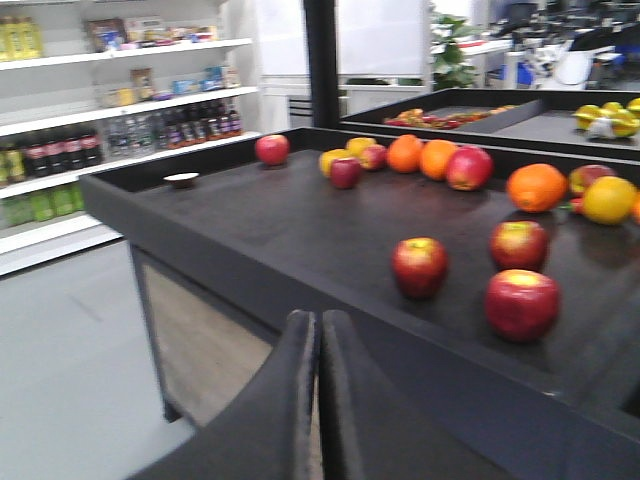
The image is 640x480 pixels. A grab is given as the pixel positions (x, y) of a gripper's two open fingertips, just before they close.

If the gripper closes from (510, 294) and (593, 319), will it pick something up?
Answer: No

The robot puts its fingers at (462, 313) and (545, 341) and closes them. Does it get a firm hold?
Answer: No

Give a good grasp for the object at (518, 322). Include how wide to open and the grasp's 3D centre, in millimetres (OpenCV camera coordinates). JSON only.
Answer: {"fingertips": [[479, 299], [566, 310]], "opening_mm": 90, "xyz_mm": [231, 90, 562]}

